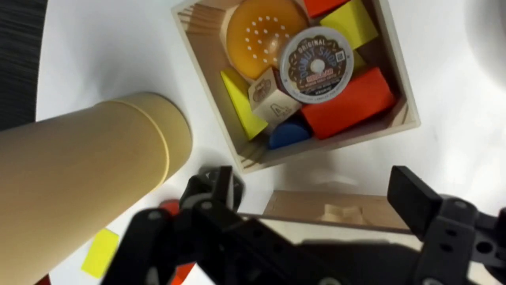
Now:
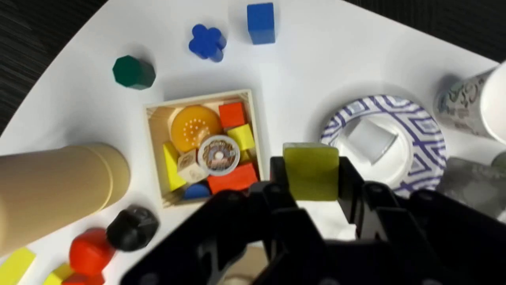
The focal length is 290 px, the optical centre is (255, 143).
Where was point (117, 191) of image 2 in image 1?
[178, 154]
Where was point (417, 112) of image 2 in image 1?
out of view
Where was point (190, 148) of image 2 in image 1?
[263, 69]
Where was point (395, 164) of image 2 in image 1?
out of view
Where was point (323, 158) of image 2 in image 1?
moved
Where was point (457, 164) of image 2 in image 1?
out of view
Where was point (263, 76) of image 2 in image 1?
out of view
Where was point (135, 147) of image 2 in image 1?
[186, 87]
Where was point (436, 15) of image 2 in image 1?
out of view
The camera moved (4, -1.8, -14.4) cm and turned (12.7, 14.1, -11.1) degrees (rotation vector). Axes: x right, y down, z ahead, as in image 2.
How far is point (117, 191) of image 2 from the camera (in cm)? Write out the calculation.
Match in image 1: (178, 154)
Lens distortion: small
With the camera's turn undone = (178, 154) rotated by (-12.7, -14.1, 11.1) degrees = (83, 200)
Disparity in x = 83 − 117 = -34 px
Pixels from centre = 83 − 255 = -172 px
Depth = (focal length × move right − pixels from centre × move ahead) / disparity = (290 × 4 − (-172) × (-14.4)) / (-34) = (1160 − 2476.8) / (-34) = -1316.8 / (-34) = 38.7 cm
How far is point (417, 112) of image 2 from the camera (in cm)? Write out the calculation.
Match in image 1: out of view, so can't triangulate
Estimated depth ≈ 35.0 cm
